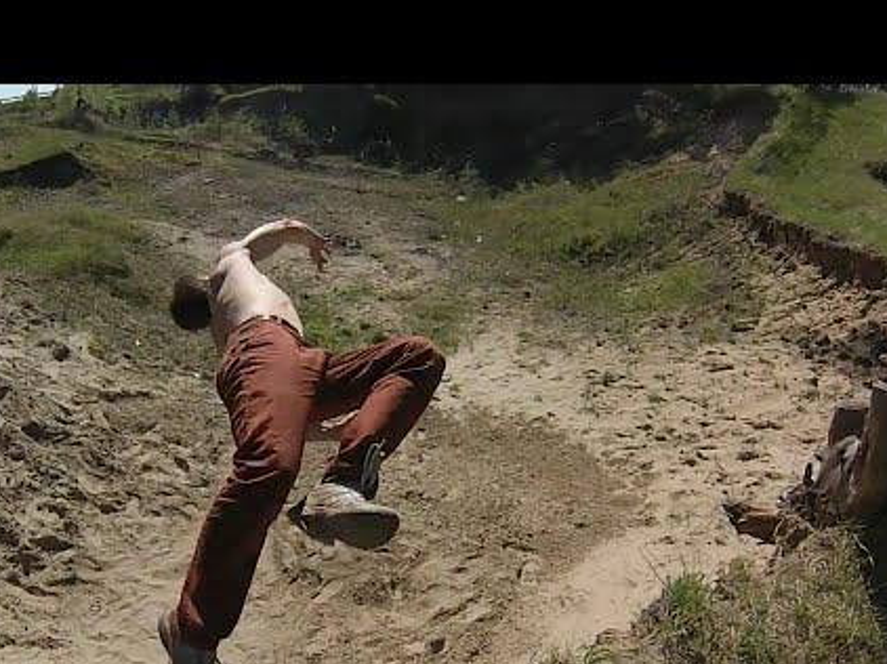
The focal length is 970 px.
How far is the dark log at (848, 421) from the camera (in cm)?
525.0
